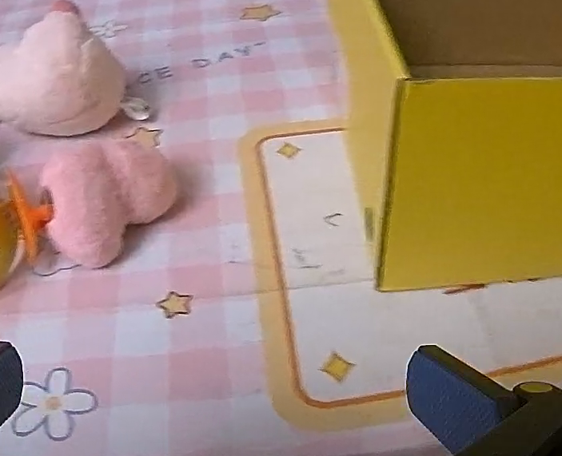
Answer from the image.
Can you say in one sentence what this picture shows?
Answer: Pink plush toys and an open yellow box sit on a pink and white checked cloth, with dark gripper fingers at the bottom edge.
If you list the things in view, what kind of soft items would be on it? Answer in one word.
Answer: Plushies
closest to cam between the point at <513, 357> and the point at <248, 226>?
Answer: point at <513, 357>
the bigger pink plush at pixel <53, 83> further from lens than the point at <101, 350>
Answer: Yes
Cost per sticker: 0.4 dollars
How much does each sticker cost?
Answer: Each sticker costs 0.4 dollars.
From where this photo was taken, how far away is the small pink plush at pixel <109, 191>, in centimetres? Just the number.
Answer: 29.4
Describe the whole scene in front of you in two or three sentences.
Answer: I'm looking down at a surface covered with a pink and white checked cloth printed with stars and flowers. Soft pink toys lie on the left, next to part of something yellow and orange at the edge. An open yellow box stands on the right, and my dark gripper fingers show at the bottom.
